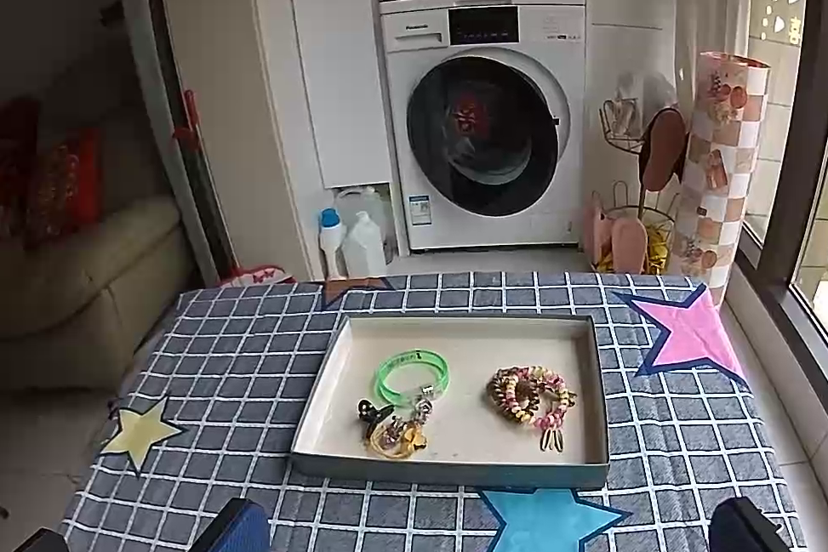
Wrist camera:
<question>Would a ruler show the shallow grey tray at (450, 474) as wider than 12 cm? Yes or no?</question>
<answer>yes</answer>
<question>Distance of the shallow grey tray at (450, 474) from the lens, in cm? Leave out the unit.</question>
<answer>45.2</answer>
